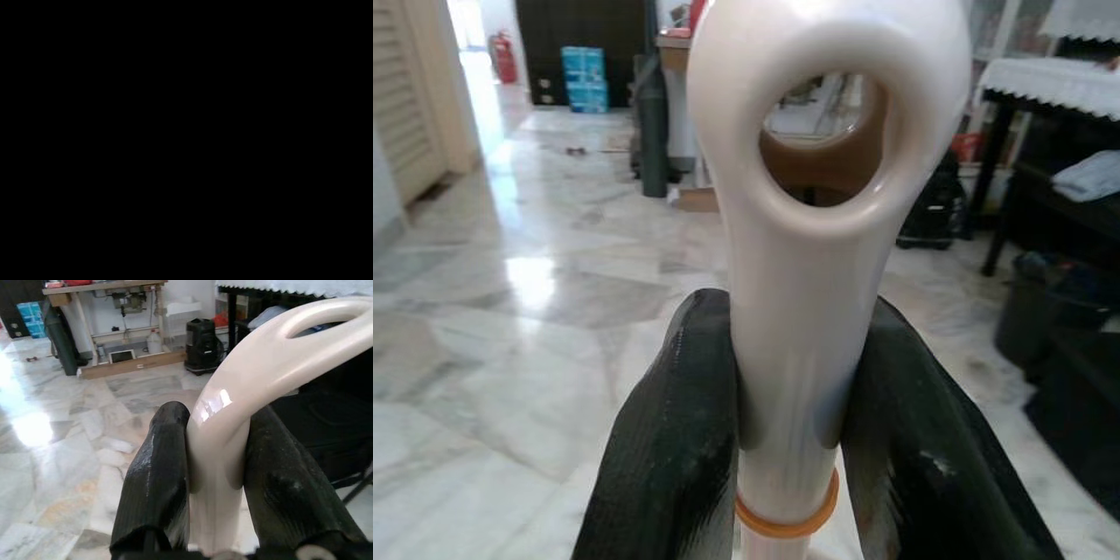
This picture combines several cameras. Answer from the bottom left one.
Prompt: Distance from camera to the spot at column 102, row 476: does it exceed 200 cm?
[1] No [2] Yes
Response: [1] No

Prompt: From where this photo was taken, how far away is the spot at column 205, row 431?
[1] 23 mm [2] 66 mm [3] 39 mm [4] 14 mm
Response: [2] 66 mm

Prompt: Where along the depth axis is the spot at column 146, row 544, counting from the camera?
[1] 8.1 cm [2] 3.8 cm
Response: [1] 8.1 cm

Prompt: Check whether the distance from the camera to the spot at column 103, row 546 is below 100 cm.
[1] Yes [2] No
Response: [1] Yes

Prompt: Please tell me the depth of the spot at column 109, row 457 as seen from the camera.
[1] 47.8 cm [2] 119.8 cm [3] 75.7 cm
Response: [2] 119.8 cm

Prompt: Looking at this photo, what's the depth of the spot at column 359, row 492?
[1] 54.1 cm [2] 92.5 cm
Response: [2] 92.5 cm

